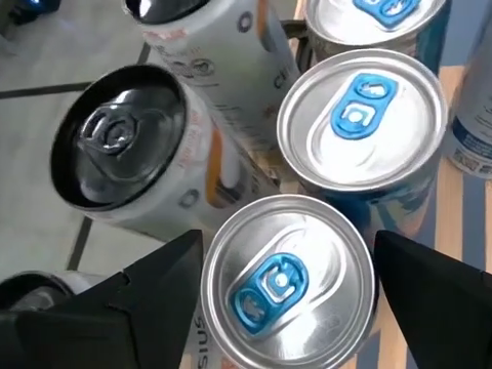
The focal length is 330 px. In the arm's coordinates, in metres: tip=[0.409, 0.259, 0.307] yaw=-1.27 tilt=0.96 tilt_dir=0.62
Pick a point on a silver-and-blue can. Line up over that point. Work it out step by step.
Silver-and-blue can: pixel (401, 26)
Going straight down, the gripper lands at: (290, 245)
Offset right in the image ≈ 0.049 m
Offset up in the image ≈ 0.059 m
Image right, in the arm's axes = (cos(yaw), sin(yaw)) = (cos(-1.27), sin(-1.27)) = (0.296, -0.955)
Image up, in the arm's axes = (-sin(yaw), cos(yaw)) = (0.955, 0.296)
Move = offset right · image right + offset up · image up = 0.049 · (0.296, -0.955) + 0.059 · (0.955, 0.296) = (0.071, -0.029) m
Target = tip + move = (0.409, 0.259) + (0.071, -0.029) = (0.480, 0.230) m
Distance to move = √(0.071² + (-0.029)²) = 0.077 m
Lined up already (within 0.02 m)? 0.077 ≥ 0.02, so no
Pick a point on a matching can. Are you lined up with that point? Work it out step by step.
Matching can: pixel (157, 174)
Going straight down, the gripper lands at: (290, 245)
Offset right in the image ≈ -0.026 m
Offset up in the image ≈ 0.012 m
Image right, in the arm's axes = (cos(yaw), sin(yaw)) = (cos(-1.27), sin(-1.27)) = (0.296, -0.955)
Image up, in the arm's axes = (-sin(yaw), cos(yaw)) = (0.955, 0.296)
Move = offset right · image right + offset up · image up = -0.026 · (0.296, -0.955) + 0.012 · (0.955, 0.296) = (0.004, 0.028) m
Target = tip + move = (0.409, 0.259) + (0.004, 0.028) = (0.413, 0.287) m
Distance to move = √(0.004² + 0.028²) = 0.028 m
Lined up (within 0.02 m)? 0.028 ≥ 0.02, so no
